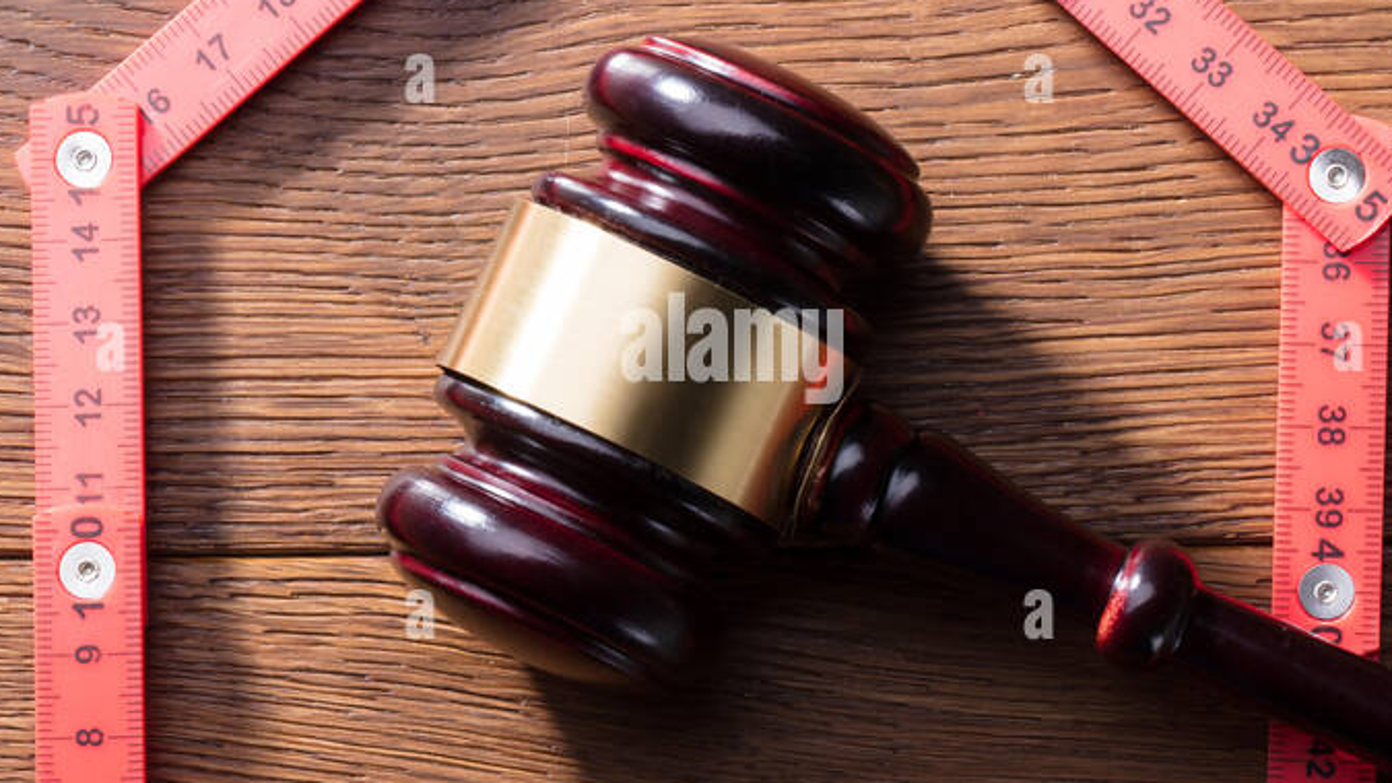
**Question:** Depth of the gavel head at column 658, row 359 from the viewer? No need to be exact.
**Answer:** 23cm

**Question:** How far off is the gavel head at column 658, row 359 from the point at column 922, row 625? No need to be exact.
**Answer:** 5cm

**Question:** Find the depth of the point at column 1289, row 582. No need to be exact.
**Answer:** 26cm

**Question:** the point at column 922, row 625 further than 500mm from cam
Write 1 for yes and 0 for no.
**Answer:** 0

